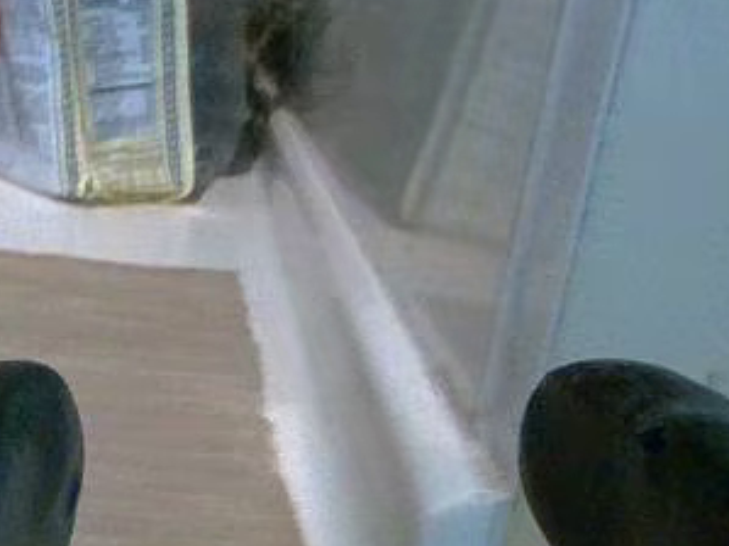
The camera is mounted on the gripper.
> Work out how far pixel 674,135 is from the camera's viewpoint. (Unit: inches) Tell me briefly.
Roughly 4.9 inches from the viewpoint.
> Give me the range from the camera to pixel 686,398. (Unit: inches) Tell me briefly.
Depth: 3.5 inches.
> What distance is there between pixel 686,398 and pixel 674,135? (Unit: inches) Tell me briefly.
roughly 1.8 inches
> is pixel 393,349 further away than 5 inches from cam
Yes.
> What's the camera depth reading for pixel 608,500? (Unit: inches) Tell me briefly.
Roughly 3.6 inches.
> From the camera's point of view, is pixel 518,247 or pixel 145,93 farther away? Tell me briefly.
Pixel 145,93.
